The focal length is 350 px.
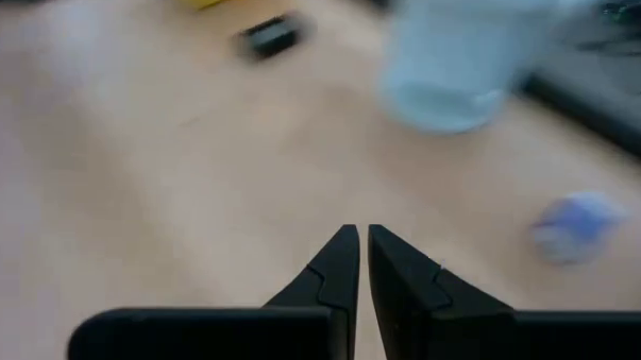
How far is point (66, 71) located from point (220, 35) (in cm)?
15.2

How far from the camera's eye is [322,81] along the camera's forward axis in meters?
0.33

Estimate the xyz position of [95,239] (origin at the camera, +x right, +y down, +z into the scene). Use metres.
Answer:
(-0.153, 0.040, 0.236)

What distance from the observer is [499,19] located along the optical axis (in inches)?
7.94

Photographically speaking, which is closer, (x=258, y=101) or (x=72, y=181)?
(x=72, y=181)

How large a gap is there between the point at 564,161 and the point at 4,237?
16.46 inches

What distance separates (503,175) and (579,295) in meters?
0.10

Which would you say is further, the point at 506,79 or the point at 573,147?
the point at 573,147

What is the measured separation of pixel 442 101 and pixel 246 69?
18.7 centimetres

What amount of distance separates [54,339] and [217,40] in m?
0.29

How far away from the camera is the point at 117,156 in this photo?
27.7 centimetres

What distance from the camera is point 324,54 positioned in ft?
1.15

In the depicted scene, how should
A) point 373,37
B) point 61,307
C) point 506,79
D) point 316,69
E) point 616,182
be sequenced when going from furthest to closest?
point 373,37, point 316,69, point 616,182, point 506,79, point 61,307

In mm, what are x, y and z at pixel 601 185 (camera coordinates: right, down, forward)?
(218, 4, 261)

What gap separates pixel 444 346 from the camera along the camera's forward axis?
0.05 m

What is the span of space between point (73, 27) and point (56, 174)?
20.9 centimetres

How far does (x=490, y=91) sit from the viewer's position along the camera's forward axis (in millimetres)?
245

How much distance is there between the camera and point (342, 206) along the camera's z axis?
0.25 meters

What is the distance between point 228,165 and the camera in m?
0.27

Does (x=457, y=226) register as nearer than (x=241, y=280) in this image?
No

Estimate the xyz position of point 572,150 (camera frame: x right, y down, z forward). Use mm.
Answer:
(210, -25, 281)

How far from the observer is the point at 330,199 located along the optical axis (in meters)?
0.26

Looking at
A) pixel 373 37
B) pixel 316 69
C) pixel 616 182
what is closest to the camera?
pixel 616 182
